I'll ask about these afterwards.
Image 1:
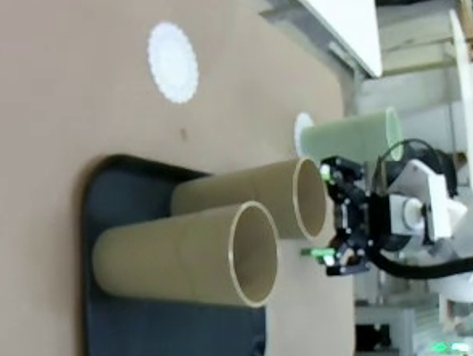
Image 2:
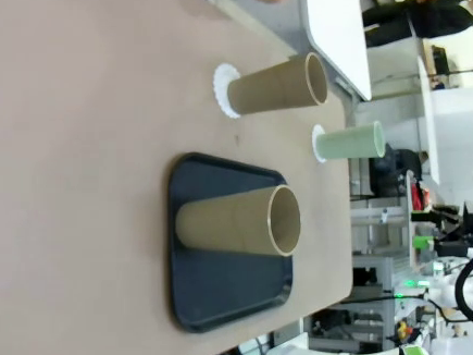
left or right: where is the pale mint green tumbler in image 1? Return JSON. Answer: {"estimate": "right"}
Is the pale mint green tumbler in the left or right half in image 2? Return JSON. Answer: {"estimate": "right"}
